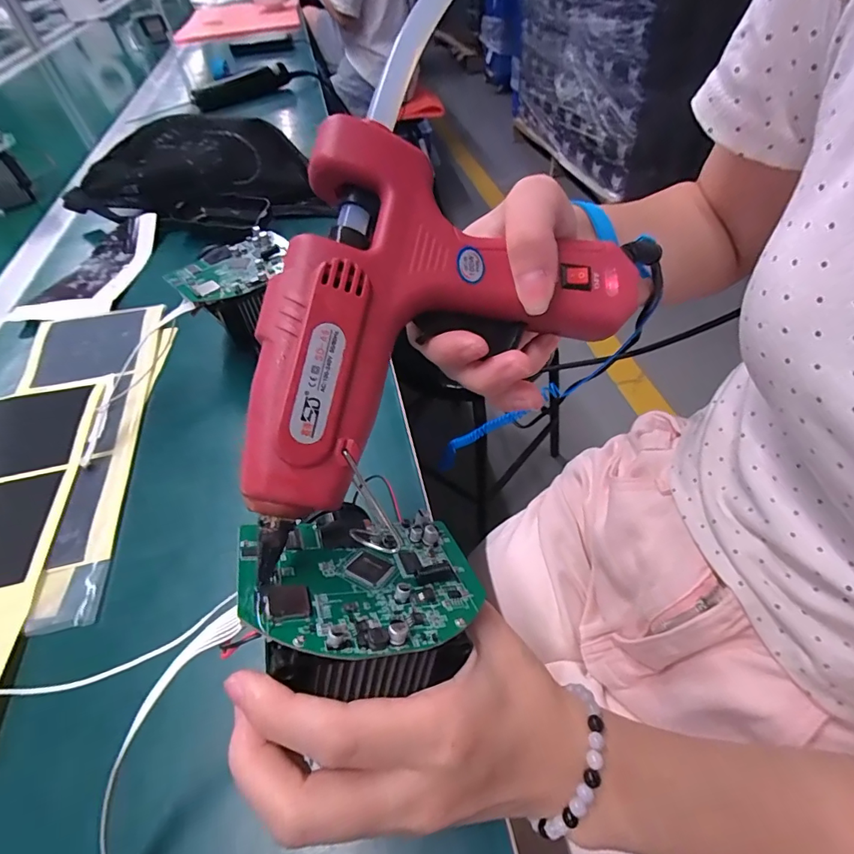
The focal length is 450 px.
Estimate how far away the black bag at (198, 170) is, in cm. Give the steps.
Endpoints: (62, 197), (334, 213)
True span ≈ 31.6 cm
Span in the image = √((334 − 62)² + (213 − 197)²) = 272 px
Depth = focal length × true span / span in the image = 450 × 31.6 / 272 = 52.3 cm
